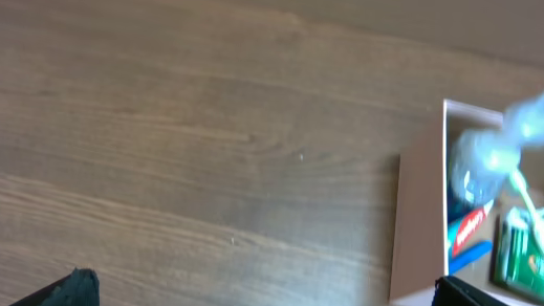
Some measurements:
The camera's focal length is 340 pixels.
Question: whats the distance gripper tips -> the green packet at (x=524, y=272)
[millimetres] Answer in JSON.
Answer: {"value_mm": 364}

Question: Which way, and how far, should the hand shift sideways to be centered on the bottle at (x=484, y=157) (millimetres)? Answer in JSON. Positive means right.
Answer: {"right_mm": 182}

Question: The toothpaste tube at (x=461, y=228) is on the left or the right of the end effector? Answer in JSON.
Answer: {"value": "right"}

